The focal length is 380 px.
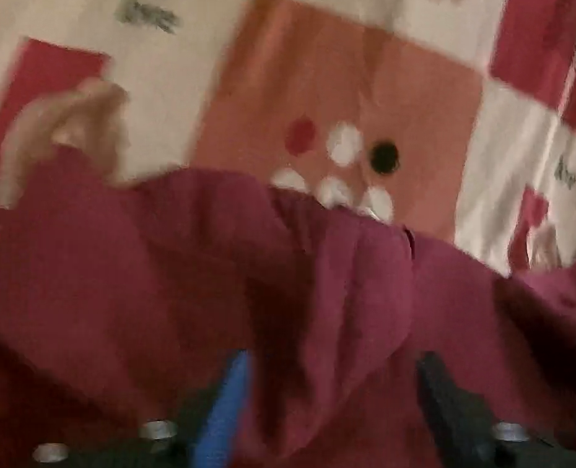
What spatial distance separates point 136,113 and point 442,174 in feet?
0.928

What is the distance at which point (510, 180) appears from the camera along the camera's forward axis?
1.189 feet

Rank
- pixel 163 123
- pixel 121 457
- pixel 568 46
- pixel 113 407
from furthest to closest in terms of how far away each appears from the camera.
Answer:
pixel 568 46 > pixel 163 123 > pixel 113 407 > pixel 121 457

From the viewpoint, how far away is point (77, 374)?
140 mm

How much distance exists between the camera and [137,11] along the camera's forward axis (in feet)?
0.851

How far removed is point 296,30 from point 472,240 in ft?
0.854

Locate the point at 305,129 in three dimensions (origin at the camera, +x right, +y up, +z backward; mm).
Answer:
(13, 91, -323)

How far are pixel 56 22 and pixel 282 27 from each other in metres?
0.194

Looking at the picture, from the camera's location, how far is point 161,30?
0.270m

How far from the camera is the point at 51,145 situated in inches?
9.76

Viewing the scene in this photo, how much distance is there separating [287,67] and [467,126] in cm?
18.8

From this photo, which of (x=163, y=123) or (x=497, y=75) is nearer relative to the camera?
(x=163, y=123)

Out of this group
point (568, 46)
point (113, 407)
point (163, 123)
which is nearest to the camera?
point (113, 407)

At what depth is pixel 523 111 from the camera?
0.350m

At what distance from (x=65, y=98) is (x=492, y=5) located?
40.5cm

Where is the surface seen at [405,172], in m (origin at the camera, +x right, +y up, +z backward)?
(0.109, 0.059, -0.343)

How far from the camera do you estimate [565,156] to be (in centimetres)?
38.4

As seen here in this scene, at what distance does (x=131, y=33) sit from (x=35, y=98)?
0.092m

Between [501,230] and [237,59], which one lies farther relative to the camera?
[501,230]

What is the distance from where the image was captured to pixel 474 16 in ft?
1.005

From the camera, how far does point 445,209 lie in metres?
0.349

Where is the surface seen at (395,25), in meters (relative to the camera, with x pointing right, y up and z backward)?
(0.092, 0.194, -0.303)

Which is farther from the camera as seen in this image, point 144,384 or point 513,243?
point 513,243
